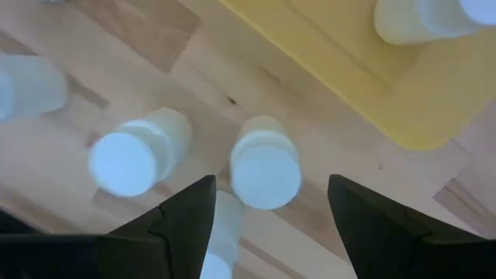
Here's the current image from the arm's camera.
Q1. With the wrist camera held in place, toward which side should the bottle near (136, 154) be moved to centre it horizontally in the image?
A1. Right

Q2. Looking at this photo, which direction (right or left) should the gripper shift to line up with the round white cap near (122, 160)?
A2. Left

